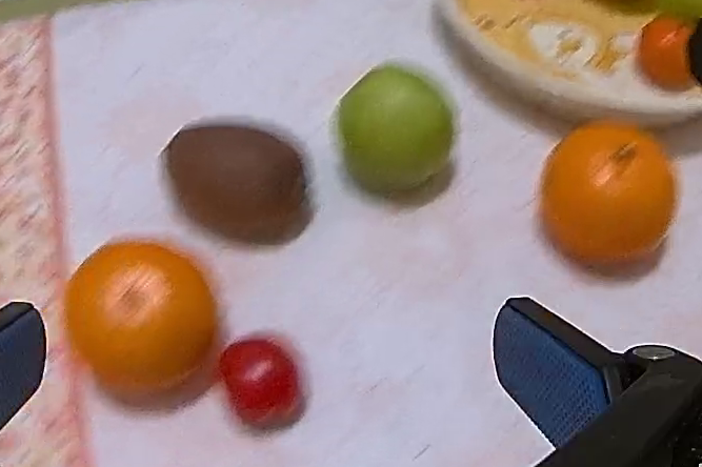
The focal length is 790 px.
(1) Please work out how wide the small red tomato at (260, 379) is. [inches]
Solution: about 1.1 inches
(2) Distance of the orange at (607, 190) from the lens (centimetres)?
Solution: about 29.3 centimetres
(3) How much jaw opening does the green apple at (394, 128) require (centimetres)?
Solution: about 5.3 centimetres
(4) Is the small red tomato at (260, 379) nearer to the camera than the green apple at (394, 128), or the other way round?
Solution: the small red tomato
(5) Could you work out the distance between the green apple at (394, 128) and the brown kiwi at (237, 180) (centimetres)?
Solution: about 6.9 centimetres
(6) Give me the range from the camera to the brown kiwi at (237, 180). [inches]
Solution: about 12.6 inches
